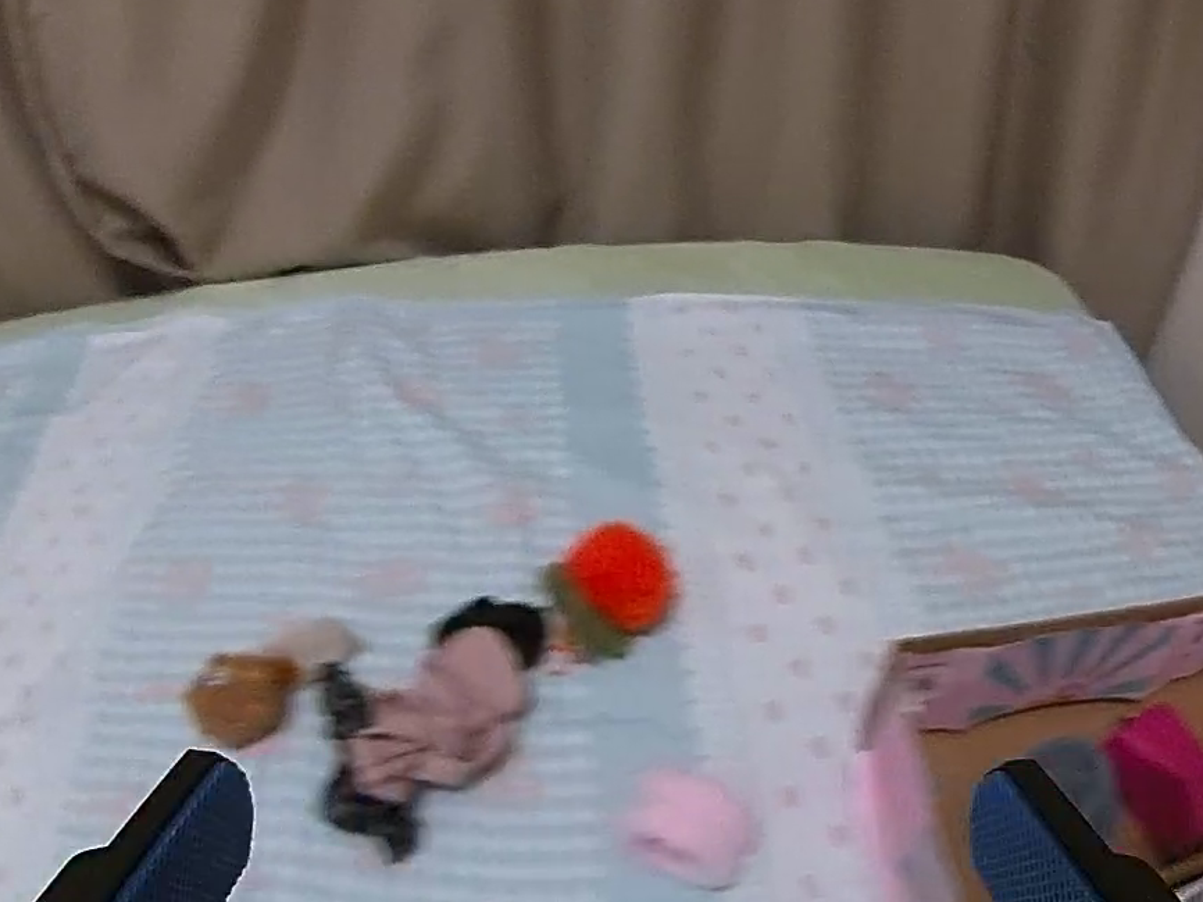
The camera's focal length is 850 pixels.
Input: Suppose a calibration error shifted a marker from the orange pompom to the magenta pouch. In which direction is the shift, right or left?
Output: Right
Input: If x were measured leftward from the right edge, which of the magenta pouch and the image centre would have the higher x, the object or the centre?
Output: The centre
